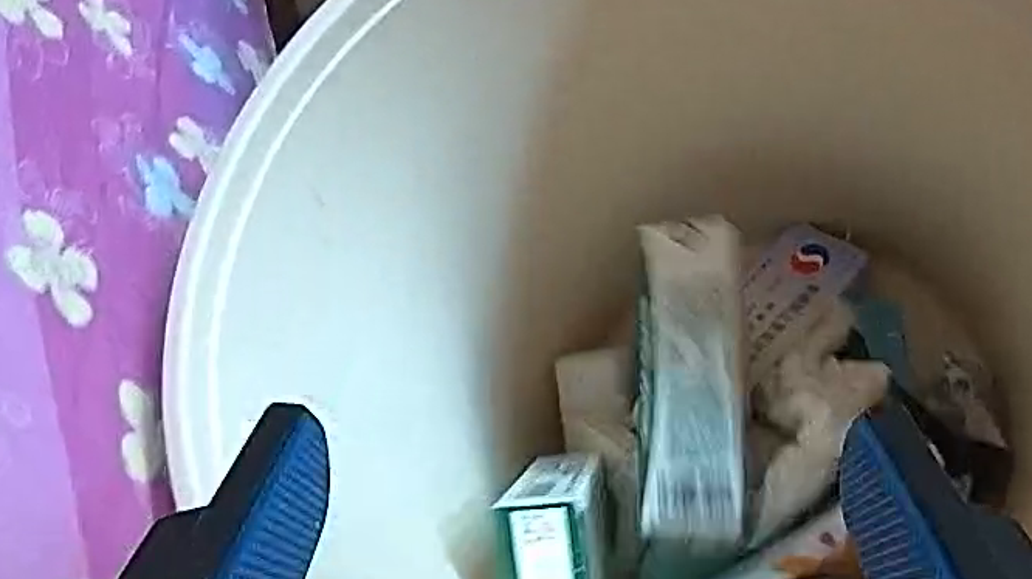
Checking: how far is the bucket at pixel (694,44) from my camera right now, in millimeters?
332 mm.

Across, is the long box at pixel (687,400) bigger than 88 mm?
No.

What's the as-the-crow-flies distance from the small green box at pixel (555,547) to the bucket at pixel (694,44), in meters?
0.182 m.

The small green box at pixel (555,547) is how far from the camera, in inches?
12.3 in.

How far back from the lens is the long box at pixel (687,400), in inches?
13.7 in.

